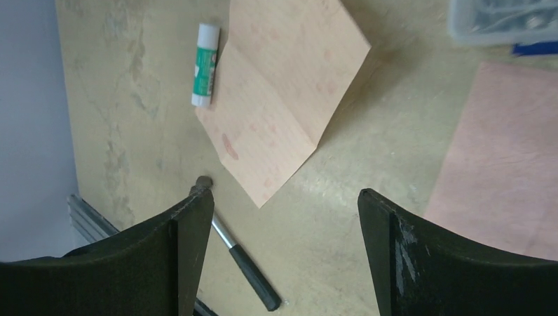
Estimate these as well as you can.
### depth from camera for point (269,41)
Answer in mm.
approximately 253 millimeters

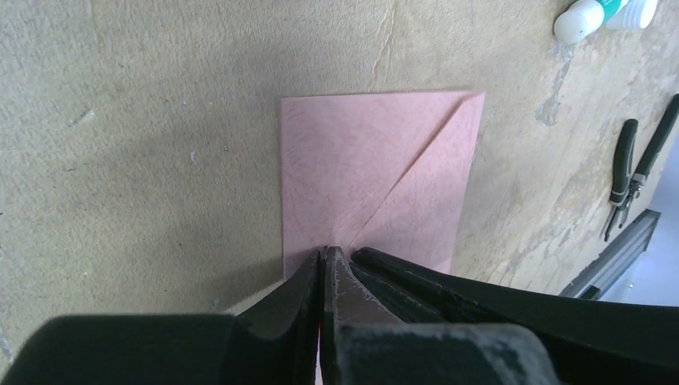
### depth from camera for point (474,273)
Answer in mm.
approximately 250 millimeters

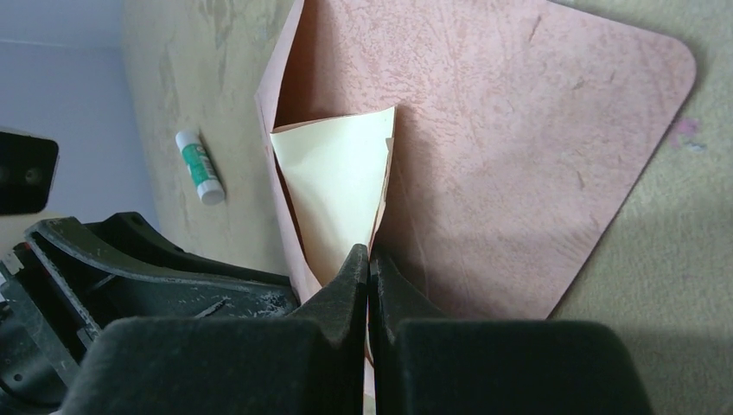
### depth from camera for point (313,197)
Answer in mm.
approximately 166 millimeters

